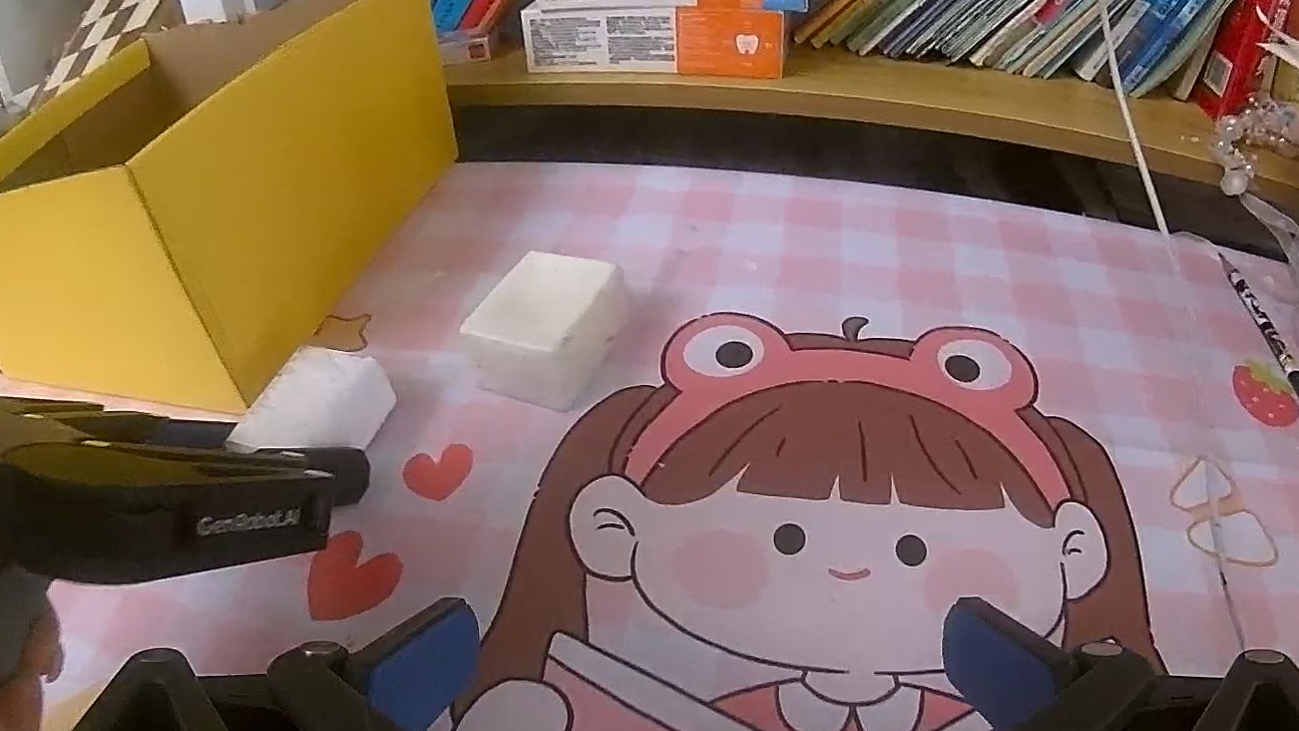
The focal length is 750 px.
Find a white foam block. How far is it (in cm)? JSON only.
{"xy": [544, 327], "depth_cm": 24.6}
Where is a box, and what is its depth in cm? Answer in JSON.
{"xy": [177, 219], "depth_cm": 20.0}
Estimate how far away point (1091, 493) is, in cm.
22.8
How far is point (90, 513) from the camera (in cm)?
10.6
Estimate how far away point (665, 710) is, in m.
0.184
